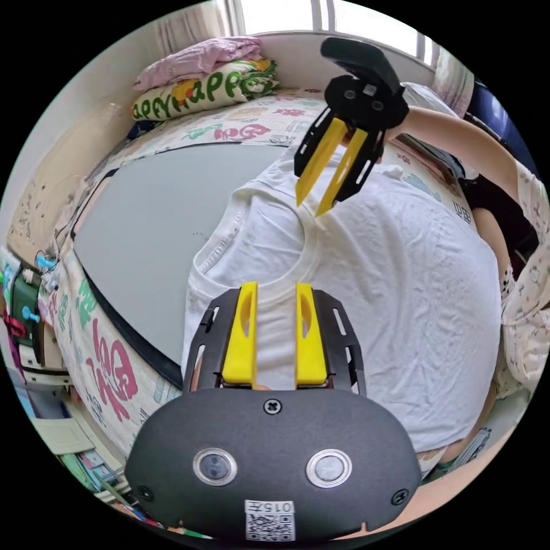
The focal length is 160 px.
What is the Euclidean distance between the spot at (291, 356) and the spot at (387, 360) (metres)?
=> 0.186 metres
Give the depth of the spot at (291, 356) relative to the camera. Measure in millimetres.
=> 252 millimetres
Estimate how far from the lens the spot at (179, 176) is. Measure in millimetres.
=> 417 millimetres
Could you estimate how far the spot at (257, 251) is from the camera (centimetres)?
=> 30.3 centimetres
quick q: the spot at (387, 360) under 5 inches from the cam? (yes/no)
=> no
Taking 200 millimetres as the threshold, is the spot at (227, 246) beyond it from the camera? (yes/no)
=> yes
